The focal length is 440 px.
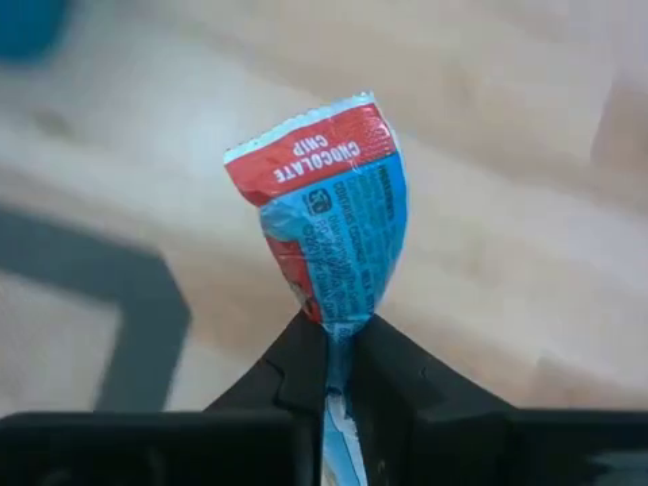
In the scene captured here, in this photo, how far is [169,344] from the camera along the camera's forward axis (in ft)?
0.548

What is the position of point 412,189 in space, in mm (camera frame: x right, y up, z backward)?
(37, 22, -188)

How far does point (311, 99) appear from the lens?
0.594ft

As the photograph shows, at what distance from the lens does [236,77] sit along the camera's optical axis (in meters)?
0.176

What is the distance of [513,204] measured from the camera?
19.6cm

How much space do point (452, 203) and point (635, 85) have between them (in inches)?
4.06

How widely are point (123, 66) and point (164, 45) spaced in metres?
0.018

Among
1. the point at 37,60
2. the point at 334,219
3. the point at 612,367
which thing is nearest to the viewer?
the point at 334,219

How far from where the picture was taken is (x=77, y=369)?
16.0 cm

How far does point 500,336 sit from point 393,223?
13.0cm

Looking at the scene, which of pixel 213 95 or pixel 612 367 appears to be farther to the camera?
pixel 612 367

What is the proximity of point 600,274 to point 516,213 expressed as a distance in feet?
0.155

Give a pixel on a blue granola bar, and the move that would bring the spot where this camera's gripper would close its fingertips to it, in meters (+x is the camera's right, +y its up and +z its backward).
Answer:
[338, 223], offset (0.001, 0.023, 0.028)

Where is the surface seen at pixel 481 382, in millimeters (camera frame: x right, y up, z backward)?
(66, -59, -191)

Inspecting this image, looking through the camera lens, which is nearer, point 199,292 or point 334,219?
point 334,219

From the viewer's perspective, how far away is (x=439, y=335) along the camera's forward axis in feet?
0.616

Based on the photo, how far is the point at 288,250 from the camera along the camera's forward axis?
0.083 m

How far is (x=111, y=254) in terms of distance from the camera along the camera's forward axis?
16.5 centimetres
